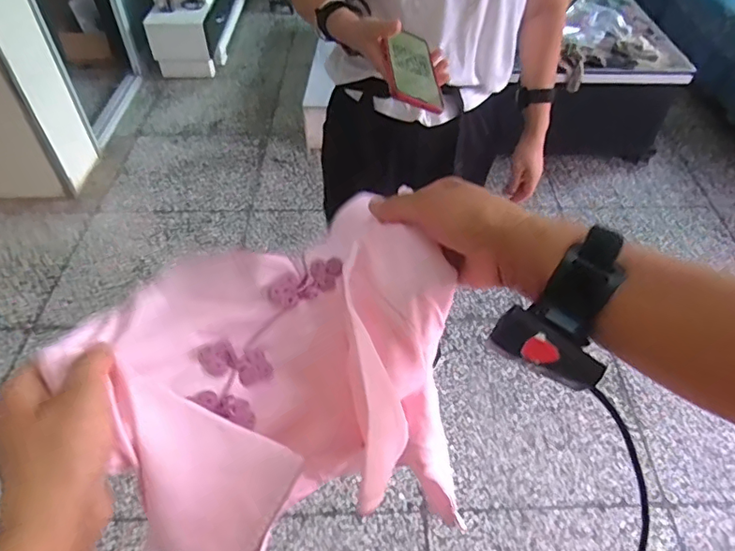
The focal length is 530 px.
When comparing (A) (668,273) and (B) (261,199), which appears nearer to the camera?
(A) (668,273)

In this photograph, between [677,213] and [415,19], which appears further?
[677,213]

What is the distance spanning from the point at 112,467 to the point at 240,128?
225.7 cm

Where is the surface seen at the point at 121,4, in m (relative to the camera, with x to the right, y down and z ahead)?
(-1.127, -1.243, 2.416)

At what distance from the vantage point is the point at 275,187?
2088mm

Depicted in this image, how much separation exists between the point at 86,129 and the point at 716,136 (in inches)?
103.15

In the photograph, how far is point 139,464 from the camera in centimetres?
31.6

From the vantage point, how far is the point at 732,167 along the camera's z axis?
2.153 metres

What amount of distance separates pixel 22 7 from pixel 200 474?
6.500ft

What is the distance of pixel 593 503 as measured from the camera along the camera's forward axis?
1304 mm

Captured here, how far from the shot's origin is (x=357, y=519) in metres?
1.275

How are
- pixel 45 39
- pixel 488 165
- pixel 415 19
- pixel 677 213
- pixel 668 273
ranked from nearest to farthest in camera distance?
pixel 668 273
pixel 415 19
pixel 488 165
pixel 45 39
pixel 677 213

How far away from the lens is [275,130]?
235.7cm

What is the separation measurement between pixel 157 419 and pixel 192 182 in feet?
6.391

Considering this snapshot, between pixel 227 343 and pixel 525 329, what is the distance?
0.205 metres

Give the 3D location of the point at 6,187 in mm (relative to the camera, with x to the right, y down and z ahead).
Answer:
(-1385, -336, 2021)

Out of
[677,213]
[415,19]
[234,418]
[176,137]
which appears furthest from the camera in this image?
[176,137]

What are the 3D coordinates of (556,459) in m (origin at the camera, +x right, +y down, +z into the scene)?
(0.489, 0.477, 1.366)

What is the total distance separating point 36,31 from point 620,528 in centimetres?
229.4

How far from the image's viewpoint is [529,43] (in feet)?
2.978

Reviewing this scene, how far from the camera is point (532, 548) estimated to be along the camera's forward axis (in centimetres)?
123.9

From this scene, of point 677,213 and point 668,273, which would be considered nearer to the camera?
point 668,273

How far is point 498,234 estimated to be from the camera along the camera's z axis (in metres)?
0.344
